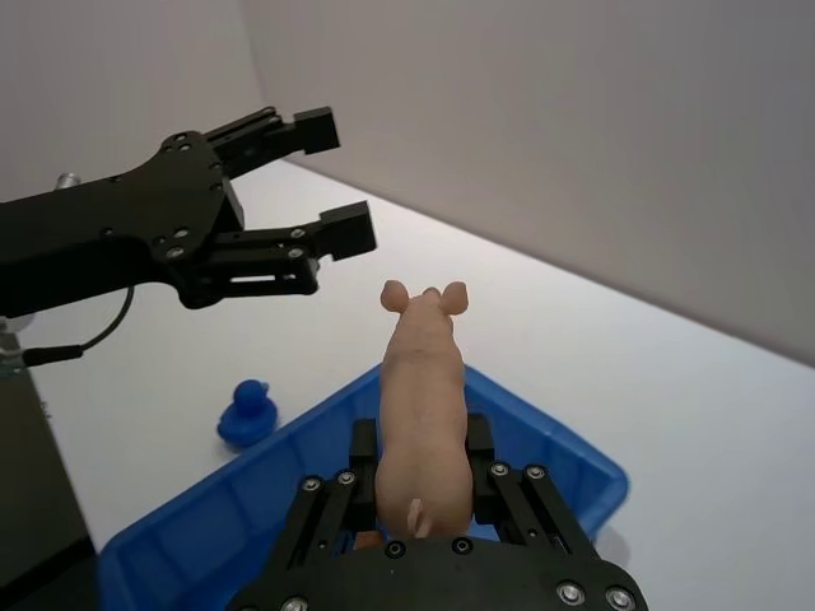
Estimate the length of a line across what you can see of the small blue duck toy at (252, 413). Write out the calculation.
Physical size ≈ 5.5 cm
Edges: (234, 449), (267, 386)
Apparent size = sqrt((267 - 234)^2 + (449 - 386)^2) = 71 px
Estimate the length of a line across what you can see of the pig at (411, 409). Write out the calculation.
Physical size ≈ 2.7 cm
Edges: (380, 409), (466, 409)
Apparent size = 466 - 380 = 86 px
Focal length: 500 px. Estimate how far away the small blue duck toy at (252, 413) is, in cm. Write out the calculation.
Depth = focal length * physical size / apparent size = 500 * 5.5 / 71 = 38.7 cm
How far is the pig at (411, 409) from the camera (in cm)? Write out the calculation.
Depth = focal length * physical size / apparent size = 500 * 2.7 / 86 = 15.7 cm
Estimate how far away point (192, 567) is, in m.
0.31
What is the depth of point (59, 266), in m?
0.18
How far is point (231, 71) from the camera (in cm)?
84.5
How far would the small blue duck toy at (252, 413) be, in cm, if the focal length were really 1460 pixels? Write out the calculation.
Depth = focal length * physical size / apparent size = 1460 * 5.5 / 71 = 113.1 cm
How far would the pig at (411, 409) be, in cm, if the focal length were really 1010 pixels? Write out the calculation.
Depth = focal length * physical size / apparent size = 1010 * 2.7 / 86 = 31.7 cm
